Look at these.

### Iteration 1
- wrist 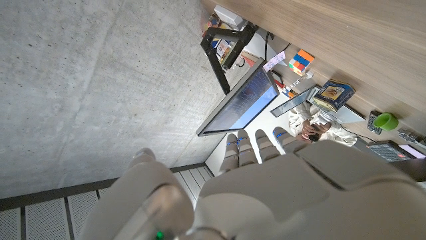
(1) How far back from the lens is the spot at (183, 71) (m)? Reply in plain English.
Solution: The scene depth at the spot at (183, 71) is 1.175 m.

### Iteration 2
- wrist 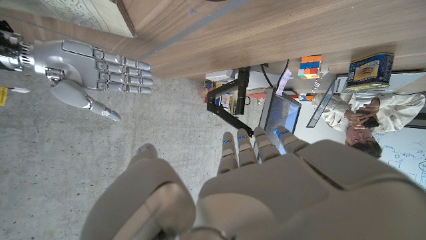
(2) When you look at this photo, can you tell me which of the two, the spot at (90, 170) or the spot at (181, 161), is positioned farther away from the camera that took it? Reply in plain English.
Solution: Ranking the spot at (90, 170) and the spot at (181, 161) by depth, the farther comes out as the spot at (181, 161).
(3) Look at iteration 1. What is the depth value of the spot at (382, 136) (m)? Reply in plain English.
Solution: Judging by eye, the spot at (382, 136) is 0.677 m from the camera.
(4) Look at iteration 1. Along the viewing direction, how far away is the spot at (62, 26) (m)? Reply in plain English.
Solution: The spot at (62, 26) sits 0.639 m from the camera.
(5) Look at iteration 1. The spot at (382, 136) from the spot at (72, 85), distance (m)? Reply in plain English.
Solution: Taking depth into account, the spot at (382, 136) and the spot at (72, 85) are 1.552 m apart.
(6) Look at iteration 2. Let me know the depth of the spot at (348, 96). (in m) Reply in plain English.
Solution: The picture puts the spot at (348, 96) at a depth of 1.135 m.
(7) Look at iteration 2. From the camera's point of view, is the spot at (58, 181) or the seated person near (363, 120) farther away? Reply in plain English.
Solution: Between the seated person near (363, 120) and the spot at (58, 181), the one lying at greater depth is the seated person near (363, 120).
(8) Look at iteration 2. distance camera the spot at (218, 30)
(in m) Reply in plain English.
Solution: Measured from the camera, the spot at (218, 30) is 0.328 m away.
